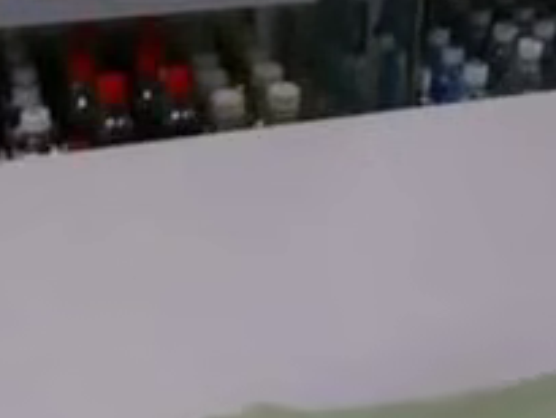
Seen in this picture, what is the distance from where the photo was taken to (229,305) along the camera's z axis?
358 mm

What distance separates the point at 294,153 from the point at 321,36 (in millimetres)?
623

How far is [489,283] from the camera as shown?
375 mm

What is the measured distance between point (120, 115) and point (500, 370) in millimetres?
755

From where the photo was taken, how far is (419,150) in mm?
477

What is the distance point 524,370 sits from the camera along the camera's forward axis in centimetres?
32.8

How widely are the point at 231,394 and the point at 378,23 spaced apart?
729 mm

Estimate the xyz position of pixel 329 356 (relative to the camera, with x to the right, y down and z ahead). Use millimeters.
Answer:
(20, 55, 333)

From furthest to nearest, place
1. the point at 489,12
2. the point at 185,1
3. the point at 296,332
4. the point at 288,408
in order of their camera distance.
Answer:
the point at 489,12 → the point at 185,1 → the point at 296,332 → the point at 288,408

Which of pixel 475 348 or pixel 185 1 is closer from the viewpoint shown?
pixel 475 348

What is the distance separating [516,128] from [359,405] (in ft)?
0.812

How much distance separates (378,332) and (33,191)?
18.5cm

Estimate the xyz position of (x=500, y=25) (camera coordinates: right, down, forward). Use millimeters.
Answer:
(308, -251, 1227)

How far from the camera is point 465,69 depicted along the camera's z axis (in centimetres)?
117.4

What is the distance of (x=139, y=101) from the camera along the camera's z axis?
1034 mm

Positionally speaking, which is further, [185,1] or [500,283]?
[185,1]

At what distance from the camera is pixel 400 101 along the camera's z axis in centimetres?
101.3

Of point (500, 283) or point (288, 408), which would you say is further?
point (500, 283)

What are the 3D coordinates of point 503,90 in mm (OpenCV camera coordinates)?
(308, -159, 1211)

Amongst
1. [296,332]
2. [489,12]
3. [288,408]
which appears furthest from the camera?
[489,12]

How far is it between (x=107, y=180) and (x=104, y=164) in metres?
0.016

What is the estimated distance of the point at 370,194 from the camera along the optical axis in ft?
1.437

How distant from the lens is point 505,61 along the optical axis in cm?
120.1
